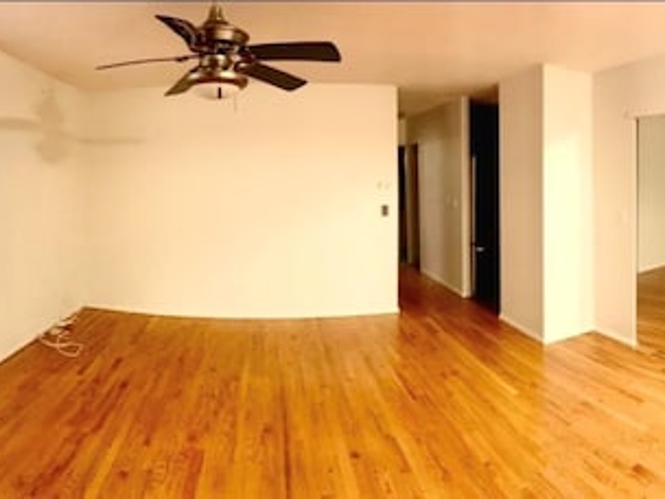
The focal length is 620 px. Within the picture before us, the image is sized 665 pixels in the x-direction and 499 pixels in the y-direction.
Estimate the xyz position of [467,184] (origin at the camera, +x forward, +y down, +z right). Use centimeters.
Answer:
(741, -74, 150)

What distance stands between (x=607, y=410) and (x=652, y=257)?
1.97 m

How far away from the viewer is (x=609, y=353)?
521 centimetres

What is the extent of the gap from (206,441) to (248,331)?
258 cm

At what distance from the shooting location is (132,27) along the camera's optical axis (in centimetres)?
380

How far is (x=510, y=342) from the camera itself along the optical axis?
218 inches

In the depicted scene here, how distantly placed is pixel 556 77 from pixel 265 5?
3026 mm

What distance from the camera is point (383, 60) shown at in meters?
5.09

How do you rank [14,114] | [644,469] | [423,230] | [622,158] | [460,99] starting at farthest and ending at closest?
[423,230] > [460,99] > [622,158] > [14,114] > [644,469]

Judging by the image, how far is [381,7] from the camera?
3.66 meters

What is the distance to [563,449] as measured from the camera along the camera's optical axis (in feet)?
10.9

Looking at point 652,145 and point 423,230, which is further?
point 423,230

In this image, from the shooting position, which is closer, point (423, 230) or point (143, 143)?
point (143, 143)

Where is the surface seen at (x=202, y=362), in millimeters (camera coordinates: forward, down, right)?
(4693, 865, -1010)

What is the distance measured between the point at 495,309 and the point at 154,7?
4.80 m

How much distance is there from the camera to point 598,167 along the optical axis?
569 cm

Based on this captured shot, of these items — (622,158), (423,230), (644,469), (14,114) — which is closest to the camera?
(644,469)

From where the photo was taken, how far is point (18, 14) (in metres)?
3.47

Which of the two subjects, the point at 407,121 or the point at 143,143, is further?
the point at 407,121

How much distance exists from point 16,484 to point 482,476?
2.11 metres

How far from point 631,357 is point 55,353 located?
4.48 m

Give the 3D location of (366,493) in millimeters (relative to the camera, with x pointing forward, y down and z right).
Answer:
(2728, 1051, 134)

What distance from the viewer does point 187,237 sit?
6219mm
